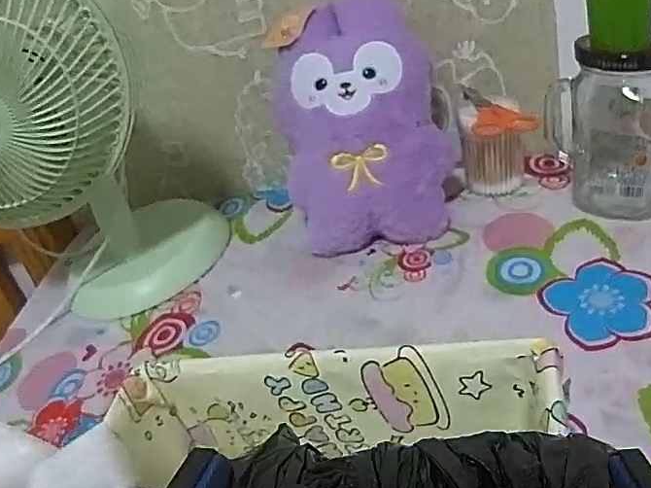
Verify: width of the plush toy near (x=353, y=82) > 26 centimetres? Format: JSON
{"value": false}
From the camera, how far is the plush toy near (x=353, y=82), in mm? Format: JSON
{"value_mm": 444}
